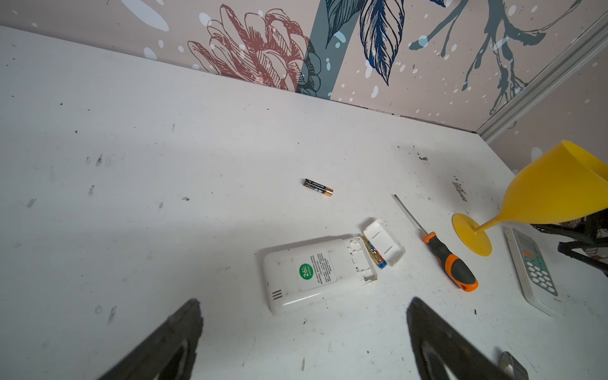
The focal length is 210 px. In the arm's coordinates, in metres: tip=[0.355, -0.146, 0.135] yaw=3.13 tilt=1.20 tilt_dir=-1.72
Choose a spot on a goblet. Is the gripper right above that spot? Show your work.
Goblet: at (556, 193)
Going straight down, the gripper lands at: (253, 346)
Offset right in the picture ≈ 0.321 m
Offset up in the picture ≈ 0.133 m
Picture right, in the arm's axes = (cos(yaw), sin(yaw)) = (cos(3.13), sin(3.13)) = (-1.000, 0.012)
Picture up, in the arm's axes = (-sin(yaw), cos(yaw)) = (-0.012, -1.000)
Move = offset right · picture right + offset up · picture up = 0.321 · (-1.000, 0.012) + 0.133 · (-0.012, -1.000) = (-0.323, -0.129) m
Goal = tip + move = (0.355, -0.146) + (-0.323, -0.129) = (0.032, -0.275) m
Length of the move = √((-0.323)² + (-0.129)²) = 0.348 m
Lined up (within 0.02 m)? 0.348 ≥ 0.02, so no
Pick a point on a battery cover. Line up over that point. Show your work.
Battery cover: at (383, 243)
Going straight down, the gripper lands at: (253, 346)
Offset right in the picture ≈ 0.161 m
Offset up in the picture ≈ 0.111 m
Picture right, in the arm's axes = (cos(yaw), sin(yaw)) = (cos(3.13), sin(3.13)) = (-1.000, 0.012)
Picture up, in the arm's axes = (-sin(yaw), cos(yaw)) = (-0.012, -1.000)
Move = offset right · picture right + offset up · picture up = 0.161 · (-1.000, 0.012) + 0.111 · (-0.012, -1.000) = (-0.162, -0.109) m
Goal = tip + move = (0.355, -0.146) + (-0.162, -0.109) = (0.193, -0.255) m
Length of the move = √((-0.162)² + (-0.109)²) = 0.195 m
Lined up before the move (within 0.02 m)? 0.195 ≥ 0.02, so no
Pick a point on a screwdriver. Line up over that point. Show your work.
Screwdriver: at (450, 266)
Going straight down, the gripper lands at: (253, 346)
Offset right in the picture ≈ 0.250 m
Offset up in the picture ≈ 0.086 m
Picture right, in the arm's axes = (cos(yaw), sin(yaw)) = (cos(3.13), sin(3.13)) = (-1.000, 0.012)
Picture up, in the arm's axes = (-sin(yaw), cos(yaw)) = (-0.012, -1.000)
Move = offset right · picture right + offset up · picture up = 0.250 · (-1.000, 0.012) + 0.086 · (-0.012, -1.000) = (-0.251, -0.083) m
Goal = tip + move = (0.355, -0.146) + (-0.251, -0.083) = (0.104, -0.229) m
Length of the move = √((-0.251)² + (-0.083)²) = 0.264 m
Lined up before the move (within 0.02 m)? 0.264 ≥ 0.02, so no
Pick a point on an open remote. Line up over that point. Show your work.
Open remote: at (309, 273)
Going straight down, the gripper lands at: (253, 346)
Offset right in the picture ≈ 0.045 m
Offset up in the picture ≈ 0.057 m
Picture right, in the arm's axes = (cos(yaw), sin(yaw)) = (cos(3.13), sin(3.13)) = (-1.000, 0.012)
Picture up, in the arm's axes = (-sin(yaw), cos(yaw)) = (-0.012, -1.000)
Move = offset right · picture right + offset up · picture up = 0.045 · (-1.000, 0.012) + 0.057 · (-0.012, -1.000) = (-0.046, -0.056) m
Goal = tip + move = (0.355, -0.146) + (-0.046, -0.056) = (0.309, -0.202) m
Length of the move = √((-0.046)² + (-0.056)²) = 0.072 m
Lined up before the move (within 0.02 m)? 0.072 ≥ 0.02, so no
